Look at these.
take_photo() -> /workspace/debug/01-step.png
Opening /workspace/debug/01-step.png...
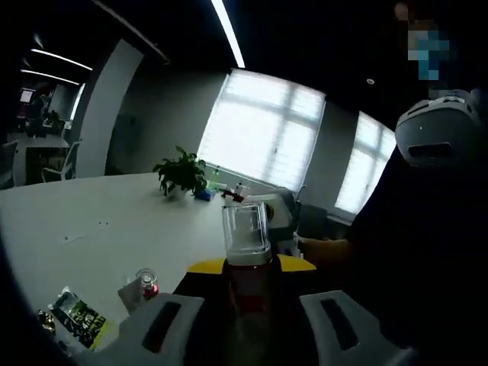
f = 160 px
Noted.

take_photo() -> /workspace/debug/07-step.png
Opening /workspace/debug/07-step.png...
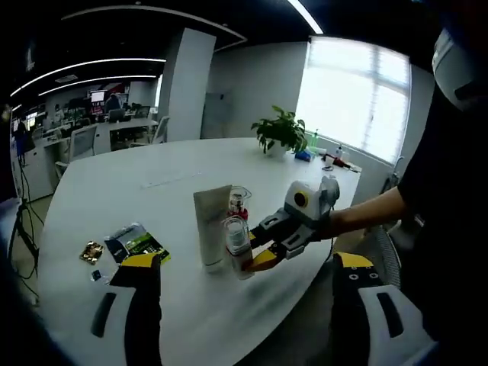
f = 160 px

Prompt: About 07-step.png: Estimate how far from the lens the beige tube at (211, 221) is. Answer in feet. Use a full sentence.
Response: The estimated depth of the beige tube at (211, 221) from the camera is 0.7 ft.

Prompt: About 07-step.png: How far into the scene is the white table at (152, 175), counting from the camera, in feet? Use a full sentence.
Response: The estimated depth of the white table at (152, 175) from the camera is 2.0 ft.

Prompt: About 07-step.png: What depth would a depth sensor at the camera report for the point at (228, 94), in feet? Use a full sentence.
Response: The camera sees the point at (228, 94) at a depth of 10.6 ft.

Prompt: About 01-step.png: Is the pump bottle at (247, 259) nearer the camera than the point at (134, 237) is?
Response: yes

